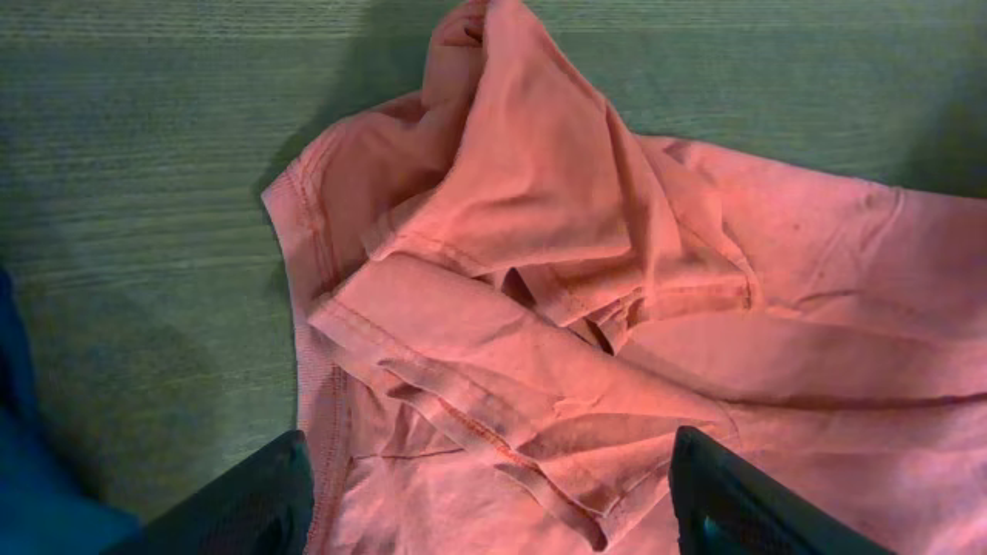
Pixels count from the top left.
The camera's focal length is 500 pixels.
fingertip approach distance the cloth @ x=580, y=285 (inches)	5.5
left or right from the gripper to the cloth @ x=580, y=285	right
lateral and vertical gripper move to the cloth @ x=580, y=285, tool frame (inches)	right: 1.6 / down: 1.4
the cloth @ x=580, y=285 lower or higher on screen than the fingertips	higher
